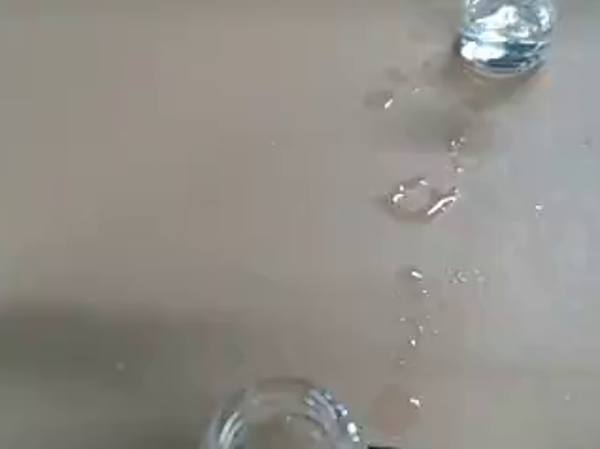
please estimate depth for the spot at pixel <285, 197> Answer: 394mm
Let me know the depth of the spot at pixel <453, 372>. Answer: 321mm
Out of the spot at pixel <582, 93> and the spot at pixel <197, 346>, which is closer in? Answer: The spot at pixel <197, 346>
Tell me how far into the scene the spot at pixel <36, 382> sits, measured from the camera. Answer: 336mm
